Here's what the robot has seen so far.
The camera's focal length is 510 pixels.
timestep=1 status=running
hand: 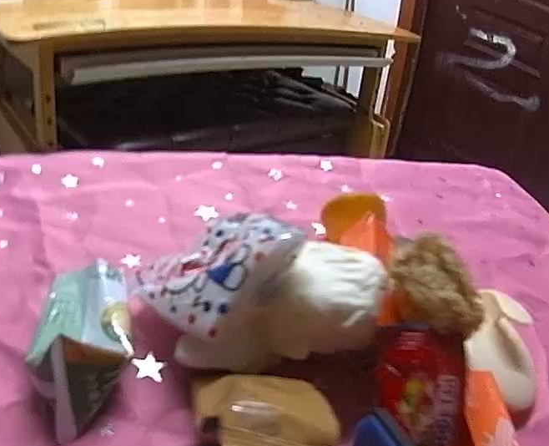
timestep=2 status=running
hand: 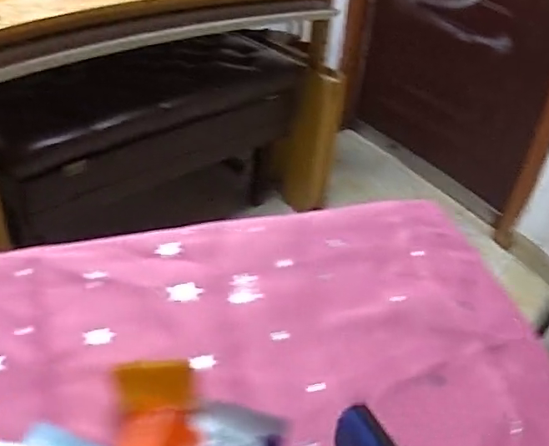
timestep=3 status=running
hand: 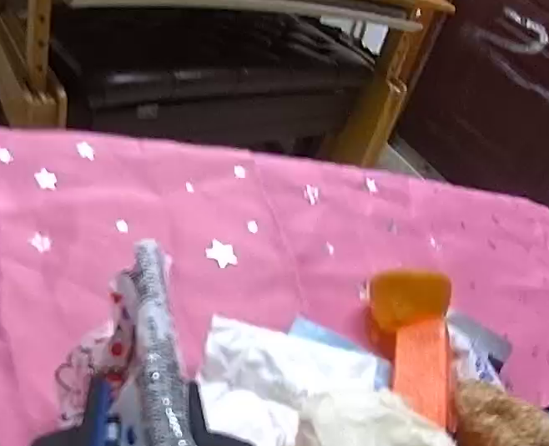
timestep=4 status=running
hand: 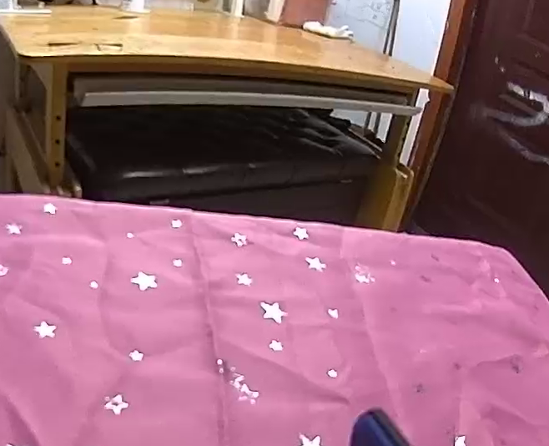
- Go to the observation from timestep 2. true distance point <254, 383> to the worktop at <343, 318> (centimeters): 7.3
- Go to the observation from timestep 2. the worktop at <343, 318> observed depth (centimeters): 30.3
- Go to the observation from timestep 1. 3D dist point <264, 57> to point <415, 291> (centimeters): 102.7
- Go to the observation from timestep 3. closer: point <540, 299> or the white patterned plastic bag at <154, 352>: white patterned plastic bag at <154, 352>
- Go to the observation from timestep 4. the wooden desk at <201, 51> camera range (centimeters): 96.7
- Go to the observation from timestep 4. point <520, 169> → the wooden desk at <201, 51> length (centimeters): 132.5
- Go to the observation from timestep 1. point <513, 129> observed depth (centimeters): 175.9
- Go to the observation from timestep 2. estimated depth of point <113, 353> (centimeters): 25.5
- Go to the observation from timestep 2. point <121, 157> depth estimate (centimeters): 107.2
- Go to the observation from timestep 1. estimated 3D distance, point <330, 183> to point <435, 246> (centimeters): 20.3
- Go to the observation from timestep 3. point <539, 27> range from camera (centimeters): 155.7
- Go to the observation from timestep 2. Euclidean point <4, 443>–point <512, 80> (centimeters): 174.8
